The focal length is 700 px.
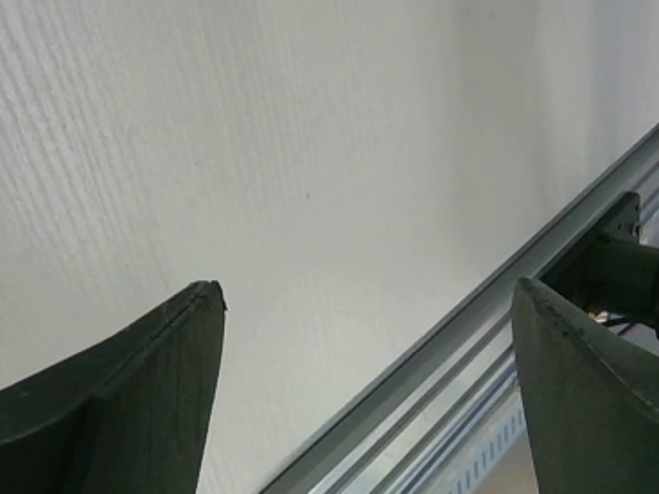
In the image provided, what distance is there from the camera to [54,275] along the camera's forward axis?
9.66 inches

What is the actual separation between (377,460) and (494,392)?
0.13 m

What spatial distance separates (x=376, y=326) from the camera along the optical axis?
0.39m

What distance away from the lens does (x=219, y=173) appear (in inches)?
11.33

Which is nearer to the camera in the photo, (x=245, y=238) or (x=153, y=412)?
(x=153, y=412)

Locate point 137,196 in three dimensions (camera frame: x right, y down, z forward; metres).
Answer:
(-0.071, -0.019, 0.262)

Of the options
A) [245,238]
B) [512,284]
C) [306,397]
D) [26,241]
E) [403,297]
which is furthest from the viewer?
[512,284]

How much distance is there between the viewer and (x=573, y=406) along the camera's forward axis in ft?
0.34

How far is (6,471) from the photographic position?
0.07m

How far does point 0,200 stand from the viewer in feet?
0.74

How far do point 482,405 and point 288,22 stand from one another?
0.33m

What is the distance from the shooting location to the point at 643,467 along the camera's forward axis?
7.6cm

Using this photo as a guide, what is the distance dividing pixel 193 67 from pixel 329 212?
105 millimetres

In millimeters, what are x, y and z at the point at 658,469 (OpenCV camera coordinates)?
(34, 23, 73)

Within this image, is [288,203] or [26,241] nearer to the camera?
[26,241]

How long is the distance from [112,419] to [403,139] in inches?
11.83

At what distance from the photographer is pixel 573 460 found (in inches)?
4.06

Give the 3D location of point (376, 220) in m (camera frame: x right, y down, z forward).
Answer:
(0.025, -0.014, 0.372)

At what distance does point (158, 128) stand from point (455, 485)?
355mm

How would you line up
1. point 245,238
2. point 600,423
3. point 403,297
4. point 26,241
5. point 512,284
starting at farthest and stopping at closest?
point 512,284, point 403,297, point 245,238, point 26,241, point 600,423

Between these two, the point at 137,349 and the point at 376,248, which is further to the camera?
the point at 376,248

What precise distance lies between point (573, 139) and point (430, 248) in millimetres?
193

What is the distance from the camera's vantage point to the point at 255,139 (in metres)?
0.30
